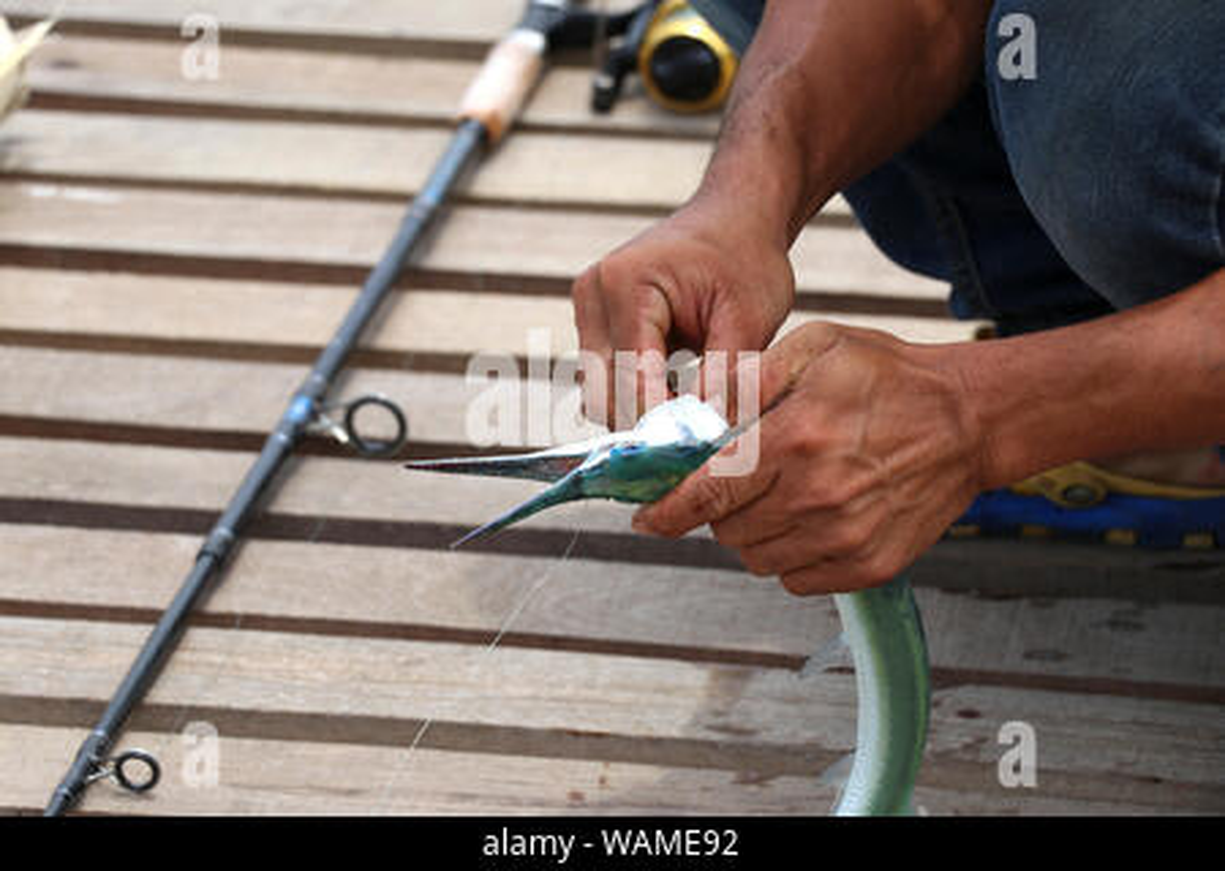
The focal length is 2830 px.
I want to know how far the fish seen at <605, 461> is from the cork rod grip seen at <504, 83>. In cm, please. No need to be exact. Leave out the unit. 79
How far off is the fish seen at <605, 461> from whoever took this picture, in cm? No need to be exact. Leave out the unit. 106
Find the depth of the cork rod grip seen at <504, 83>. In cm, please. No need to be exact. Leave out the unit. 181
